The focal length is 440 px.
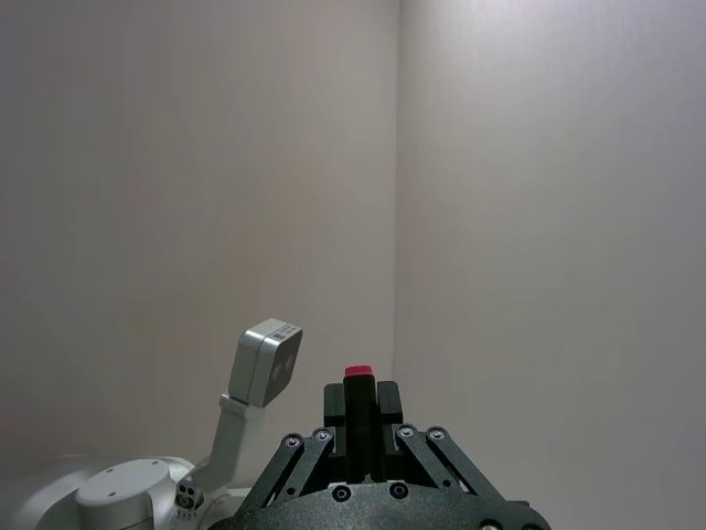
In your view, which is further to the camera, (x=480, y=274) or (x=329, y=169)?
(x=329, y=169)

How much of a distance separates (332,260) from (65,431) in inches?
23.10

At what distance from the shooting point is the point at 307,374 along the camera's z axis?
0.91 m

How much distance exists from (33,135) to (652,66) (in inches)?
36.14

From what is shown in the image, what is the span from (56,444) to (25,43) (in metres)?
0.71

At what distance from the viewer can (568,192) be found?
1.590 ft

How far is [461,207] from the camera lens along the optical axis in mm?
722

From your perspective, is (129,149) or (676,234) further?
(129,149)

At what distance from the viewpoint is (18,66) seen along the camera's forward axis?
762 millimetres

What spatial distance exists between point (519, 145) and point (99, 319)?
0.76 m

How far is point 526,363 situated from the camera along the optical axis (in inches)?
21.07

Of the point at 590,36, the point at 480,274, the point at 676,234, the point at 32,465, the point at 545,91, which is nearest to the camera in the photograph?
the point at 676,234

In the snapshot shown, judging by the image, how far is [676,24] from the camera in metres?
0.37

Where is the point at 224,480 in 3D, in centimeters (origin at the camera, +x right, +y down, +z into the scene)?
(-7.6, 13.0, 26.0)

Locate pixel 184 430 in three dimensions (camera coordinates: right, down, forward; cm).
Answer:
(-31.5, 31.4, 82.3)

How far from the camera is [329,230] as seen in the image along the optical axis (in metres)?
0.95

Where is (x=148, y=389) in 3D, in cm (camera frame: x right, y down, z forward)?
(-37.8, 23.1, 80.7)

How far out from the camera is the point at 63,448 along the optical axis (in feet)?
2.50

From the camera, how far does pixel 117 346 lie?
0.79m

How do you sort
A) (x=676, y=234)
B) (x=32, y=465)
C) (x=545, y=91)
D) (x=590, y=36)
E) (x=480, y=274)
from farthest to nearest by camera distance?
(x=32, y=465), (x=480, y=274), (x=545, y=91), (x=590, y=36), (x=676, y=234)

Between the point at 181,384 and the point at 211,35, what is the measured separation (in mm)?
700

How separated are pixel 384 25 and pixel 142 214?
70.3cm

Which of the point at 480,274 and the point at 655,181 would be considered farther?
the point at 480,274
